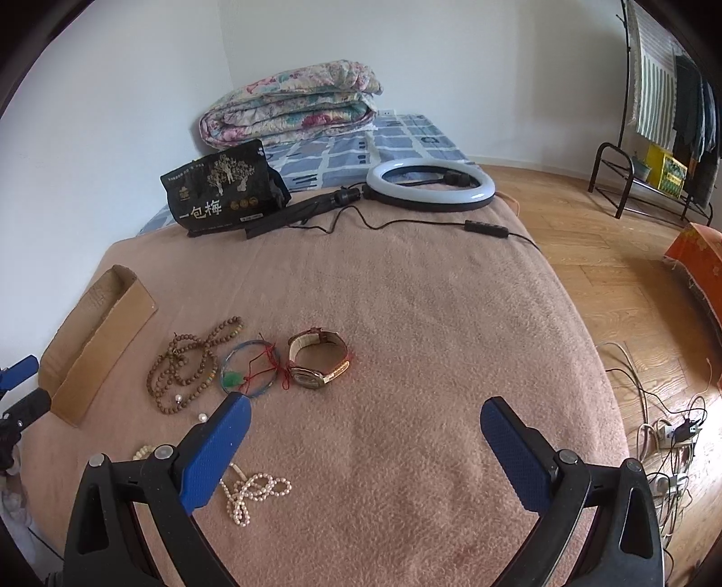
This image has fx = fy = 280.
If I'm looking through this camera, how far away is the black snack bag? [inches] A rough figure will do. Digits only.
=> 16
Let me check the distance from the black snack bag at x=231, y=188 to the watch at x=309, y=378. [inches] A rough figure will do. Digits only.
=> 15
From this vantage point, how far off is the watch? [inches] A rough figure will do. Digits only.
=> 10
